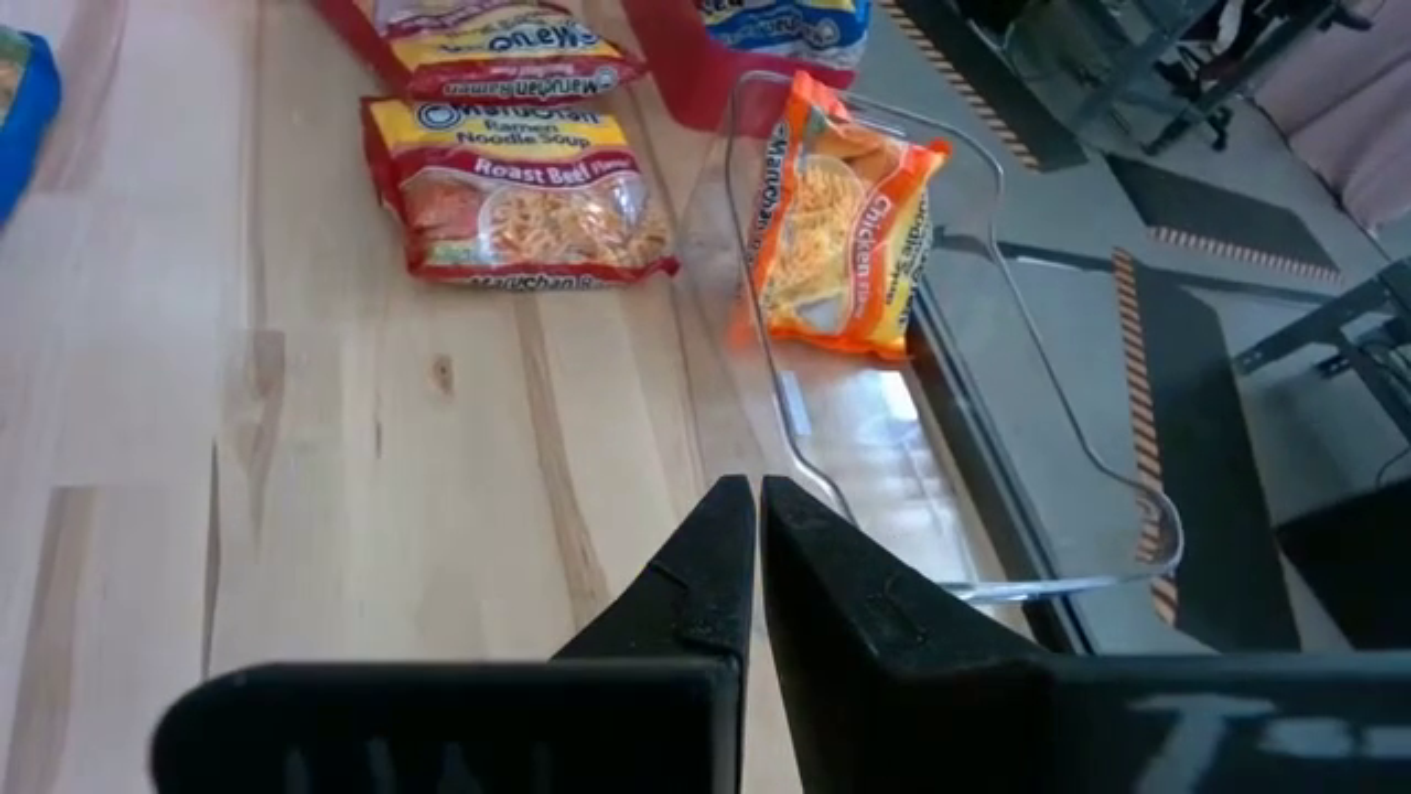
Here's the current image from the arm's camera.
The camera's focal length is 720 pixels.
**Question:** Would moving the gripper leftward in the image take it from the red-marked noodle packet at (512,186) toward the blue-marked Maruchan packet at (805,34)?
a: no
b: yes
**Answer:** a

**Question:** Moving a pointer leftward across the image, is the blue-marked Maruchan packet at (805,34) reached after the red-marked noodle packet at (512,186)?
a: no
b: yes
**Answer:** a

